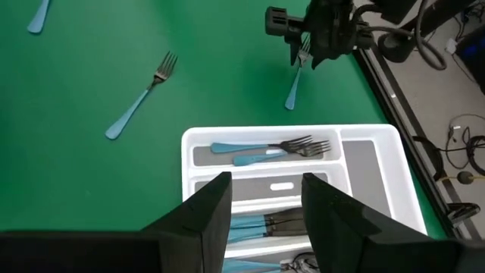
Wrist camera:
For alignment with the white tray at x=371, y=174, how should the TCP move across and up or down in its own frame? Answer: 0.231m to the right, 0.171m down
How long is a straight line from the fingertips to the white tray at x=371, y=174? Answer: about 0.423m
